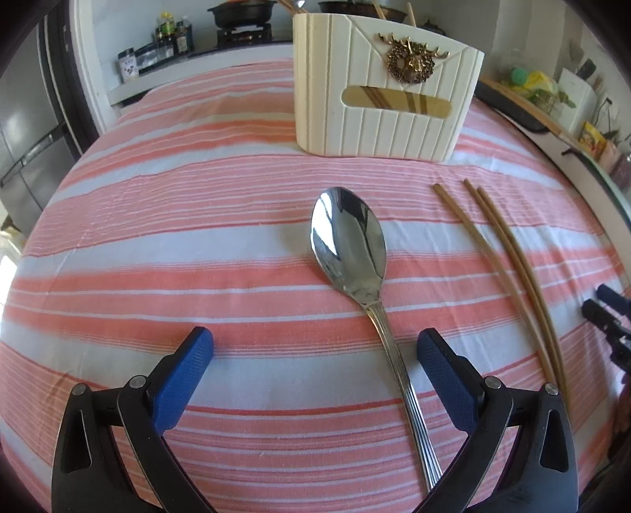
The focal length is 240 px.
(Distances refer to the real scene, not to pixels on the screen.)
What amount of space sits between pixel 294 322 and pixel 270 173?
0.392ft

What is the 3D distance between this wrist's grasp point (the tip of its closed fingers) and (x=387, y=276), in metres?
0.049

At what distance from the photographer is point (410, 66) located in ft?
0.404

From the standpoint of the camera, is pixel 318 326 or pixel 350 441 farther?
pixel 318 326

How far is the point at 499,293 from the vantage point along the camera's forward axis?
125 mm

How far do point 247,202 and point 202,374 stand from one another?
114 millimetres

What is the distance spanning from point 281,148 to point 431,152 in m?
0.139

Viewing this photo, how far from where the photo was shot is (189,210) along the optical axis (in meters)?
0.157

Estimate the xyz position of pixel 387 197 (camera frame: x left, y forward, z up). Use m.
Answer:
(-0.054, 0.168, 0.047)

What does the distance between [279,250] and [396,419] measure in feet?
0.355

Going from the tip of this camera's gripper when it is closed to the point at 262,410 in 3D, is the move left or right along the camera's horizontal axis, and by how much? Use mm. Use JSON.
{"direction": "left", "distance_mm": 22}

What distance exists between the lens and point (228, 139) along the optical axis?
0.212 m

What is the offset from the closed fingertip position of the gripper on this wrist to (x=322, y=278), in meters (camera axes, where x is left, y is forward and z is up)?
(-0.005, -0.001, 0.025)

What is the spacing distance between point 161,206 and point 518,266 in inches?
10.95

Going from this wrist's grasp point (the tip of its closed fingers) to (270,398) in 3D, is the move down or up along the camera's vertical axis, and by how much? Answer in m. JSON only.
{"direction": "down", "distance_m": 0.026}

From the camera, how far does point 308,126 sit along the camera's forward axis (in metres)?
0.178

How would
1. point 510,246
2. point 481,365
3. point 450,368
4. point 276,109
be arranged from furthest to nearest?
point 276,109, point 510,246, point 481,365, point 450,368

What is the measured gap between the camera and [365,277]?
0.122m

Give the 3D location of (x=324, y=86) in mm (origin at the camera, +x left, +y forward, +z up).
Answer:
(-8, 144, 127)

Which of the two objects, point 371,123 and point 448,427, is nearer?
point 448,427

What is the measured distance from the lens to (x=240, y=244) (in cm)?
14.1

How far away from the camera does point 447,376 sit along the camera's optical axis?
75 mm

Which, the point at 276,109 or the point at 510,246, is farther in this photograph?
the point at 276,109

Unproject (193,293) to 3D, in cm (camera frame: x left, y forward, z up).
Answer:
(6.6, 12.2, -1.7)

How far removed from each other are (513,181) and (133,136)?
0.500 m

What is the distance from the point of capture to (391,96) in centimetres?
14.8

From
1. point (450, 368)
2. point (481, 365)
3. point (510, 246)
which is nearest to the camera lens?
point (450, 368)
